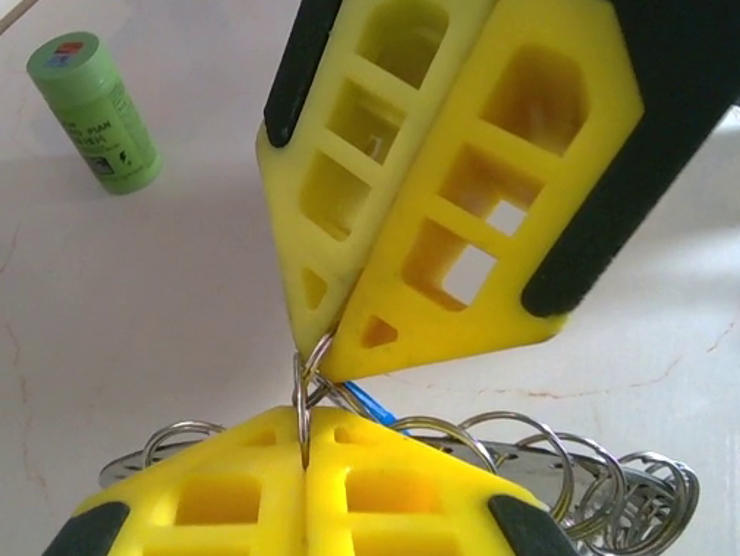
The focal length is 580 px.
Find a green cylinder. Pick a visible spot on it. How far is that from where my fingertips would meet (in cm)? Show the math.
Where the fingertips would meet: pixel (309, 438), depth ≈ 9.4 cm
Green cylinder: pixel (72, 69), depth ≈ 34.8 cm
Forward = object depth − fingertip depth = 34.8 − 9.4 = 25.4 cm
Right of the fingertips ≈ -14.0 cm
Down from the fingertips ≈ -12.8 cm
Straight-line distance = √(forward² + right² + down²) = √(25.4² + (-14.0)² + (-12.8)²) = 31.7 cm
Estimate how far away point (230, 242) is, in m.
0.378
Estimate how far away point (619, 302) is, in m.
0.302
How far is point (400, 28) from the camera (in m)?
0.076
